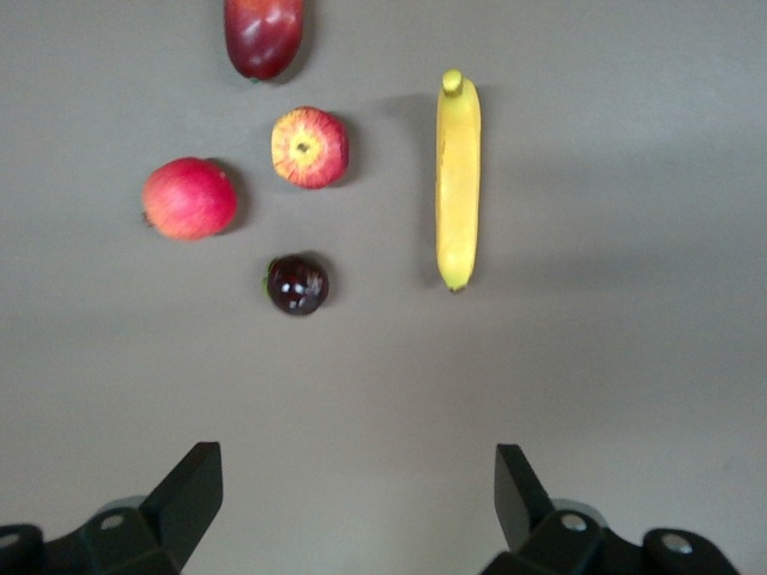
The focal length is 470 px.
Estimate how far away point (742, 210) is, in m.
0.446
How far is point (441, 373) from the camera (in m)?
0.510
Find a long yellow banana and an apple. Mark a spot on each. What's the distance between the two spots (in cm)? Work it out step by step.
Long yellow banana: pixel (459, 120), depth ≈ 38.2 cm
Apple: pixel (309, 140), depth ≈ 38.7 cm
Gap in the image plane ≈ 12.5 cm
Depth gap = 38.7 - 38.2 = 0.5 cm
Distance = √(gap in the image plane² + depth gap²) = √(12.5² + 0.5²) = 12.5 cm
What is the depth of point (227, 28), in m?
0.380
